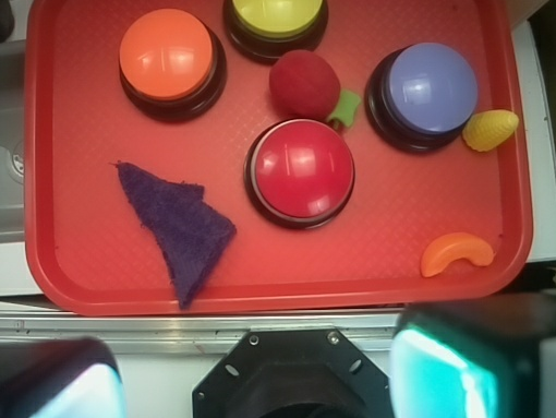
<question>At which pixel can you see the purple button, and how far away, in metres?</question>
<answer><422, 94>, 0.271 m</answer>
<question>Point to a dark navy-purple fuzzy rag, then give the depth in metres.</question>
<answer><180, 224>, 0.270 m</answer>
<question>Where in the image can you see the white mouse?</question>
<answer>I don't see the white mouse anywhere in the frame.</answer>
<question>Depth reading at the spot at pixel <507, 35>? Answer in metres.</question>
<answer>The picture puts the spot at pixel <507, 35> at a depth of 0.308 m.</answer>
